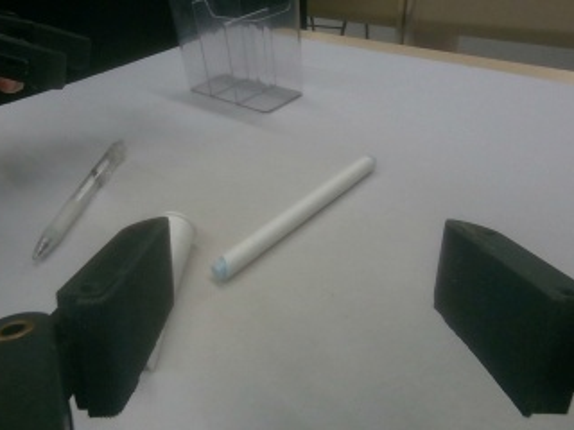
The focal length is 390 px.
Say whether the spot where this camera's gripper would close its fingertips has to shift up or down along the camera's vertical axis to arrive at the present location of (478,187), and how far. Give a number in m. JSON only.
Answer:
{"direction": "up", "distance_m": 0.025}

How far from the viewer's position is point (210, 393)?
168 mm

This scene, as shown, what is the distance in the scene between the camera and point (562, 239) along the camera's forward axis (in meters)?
0.227

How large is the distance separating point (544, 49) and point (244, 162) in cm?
160.2

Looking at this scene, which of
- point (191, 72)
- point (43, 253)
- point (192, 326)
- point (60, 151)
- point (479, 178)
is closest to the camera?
point (192, 326)

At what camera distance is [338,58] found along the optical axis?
1.625 feet

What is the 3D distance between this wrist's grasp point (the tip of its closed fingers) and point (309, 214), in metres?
0.137

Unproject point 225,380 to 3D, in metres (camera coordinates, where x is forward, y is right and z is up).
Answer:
(0.172, -0.028, -0.074)

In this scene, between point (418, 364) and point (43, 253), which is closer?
point (418, 364)

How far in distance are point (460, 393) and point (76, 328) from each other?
0.155m

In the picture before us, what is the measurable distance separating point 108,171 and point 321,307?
21.8cm

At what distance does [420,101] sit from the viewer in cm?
38.0

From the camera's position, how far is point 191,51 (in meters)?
0.414

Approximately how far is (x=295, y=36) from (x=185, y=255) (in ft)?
0.837

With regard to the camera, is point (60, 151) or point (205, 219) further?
point (60, 151)

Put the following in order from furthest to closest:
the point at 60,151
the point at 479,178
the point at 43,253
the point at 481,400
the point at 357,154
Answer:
the point at 60,151 > the point at 357,154 > the point at 479,178 > the point at 43,253 > the point at 481,400

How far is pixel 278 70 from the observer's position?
38.2cm

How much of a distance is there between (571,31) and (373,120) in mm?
1476

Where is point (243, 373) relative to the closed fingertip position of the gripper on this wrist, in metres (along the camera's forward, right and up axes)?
(0.062, -0.023, -0.065)

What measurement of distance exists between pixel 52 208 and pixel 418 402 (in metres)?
0.272

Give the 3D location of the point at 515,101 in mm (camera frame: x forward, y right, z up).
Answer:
(366, 209, 105)

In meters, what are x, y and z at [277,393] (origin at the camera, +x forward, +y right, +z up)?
(0.166, -0.004, -0.076)

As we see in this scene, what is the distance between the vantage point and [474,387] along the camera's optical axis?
164 millimetres

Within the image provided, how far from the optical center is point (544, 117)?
13.32 inches

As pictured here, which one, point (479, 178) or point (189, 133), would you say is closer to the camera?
point (479, 178)

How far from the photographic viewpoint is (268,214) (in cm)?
26.2

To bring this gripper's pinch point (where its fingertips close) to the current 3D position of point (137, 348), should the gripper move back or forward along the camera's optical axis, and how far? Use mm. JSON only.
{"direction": "back", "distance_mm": 35}
